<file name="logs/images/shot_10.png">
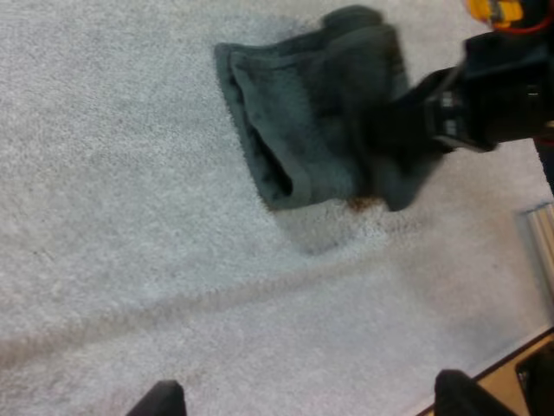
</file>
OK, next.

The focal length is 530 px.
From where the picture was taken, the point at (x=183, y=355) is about 37 cm away.
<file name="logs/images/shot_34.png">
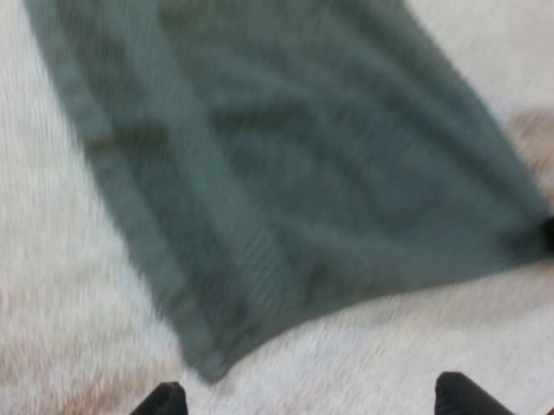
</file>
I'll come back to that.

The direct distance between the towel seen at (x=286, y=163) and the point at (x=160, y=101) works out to 8 cm.
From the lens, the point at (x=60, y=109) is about 26 cm away.
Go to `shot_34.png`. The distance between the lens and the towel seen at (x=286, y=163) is 31 cm.
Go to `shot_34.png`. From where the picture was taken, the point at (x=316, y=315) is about 30 cm away.
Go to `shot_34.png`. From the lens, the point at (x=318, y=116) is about 33 cm away.
